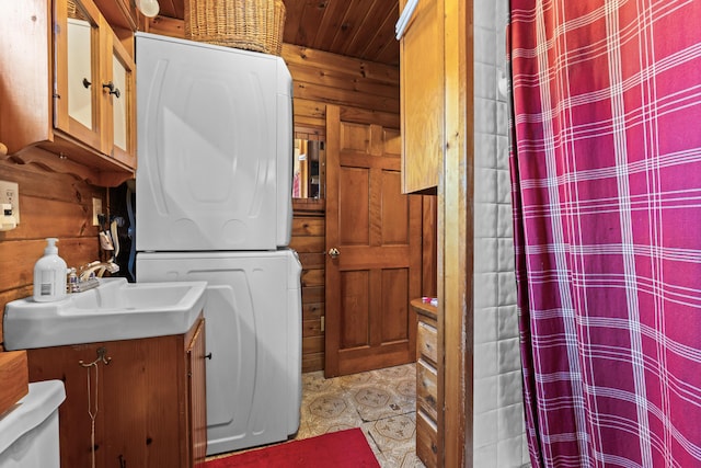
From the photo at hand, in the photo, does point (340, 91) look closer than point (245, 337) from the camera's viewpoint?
No

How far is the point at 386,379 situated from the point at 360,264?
0.91 m

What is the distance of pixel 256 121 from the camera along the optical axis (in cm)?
156

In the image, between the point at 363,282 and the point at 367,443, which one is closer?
the point at 367,443

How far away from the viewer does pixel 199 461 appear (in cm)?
120

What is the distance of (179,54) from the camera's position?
1.44 metres

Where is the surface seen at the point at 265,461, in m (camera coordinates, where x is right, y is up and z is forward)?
(-0.42, -1.13, 1.51)

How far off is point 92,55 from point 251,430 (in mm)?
1765

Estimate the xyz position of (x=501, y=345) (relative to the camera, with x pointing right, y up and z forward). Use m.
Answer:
(0.44, -0.33, 0.88)

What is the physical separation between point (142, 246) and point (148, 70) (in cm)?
82

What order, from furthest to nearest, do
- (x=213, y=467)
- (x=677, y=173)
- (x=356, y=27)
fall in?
1. (x=356, y=27)
2. (x=213, y=467)
3. (x=677, y=173)

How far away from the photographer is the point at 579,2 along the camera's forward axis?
0.71 meters

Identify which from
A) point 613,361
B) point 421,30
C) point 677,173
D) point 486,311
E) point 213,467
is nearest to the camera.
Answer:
point 677,173

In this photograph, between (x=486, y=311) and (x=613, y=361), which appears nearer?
(x=613, y=361)

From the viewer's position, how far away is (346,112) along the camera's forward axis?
2457 millimetres

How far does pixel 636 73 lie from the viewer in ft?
2.02

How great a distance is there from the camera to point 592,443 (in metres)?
0.74

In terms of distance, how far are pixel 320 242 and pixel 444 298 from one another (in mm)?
1630

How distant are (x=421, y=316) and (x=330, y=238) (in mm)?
1123

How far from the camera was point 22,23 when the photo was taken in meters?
0.79

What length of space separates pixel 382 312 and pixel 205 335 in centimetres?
149

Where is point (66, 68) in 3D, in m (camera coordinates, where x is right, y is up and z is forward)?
(-0.83, 0.48, 0.88)

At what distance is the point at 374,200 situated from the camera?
2.52m
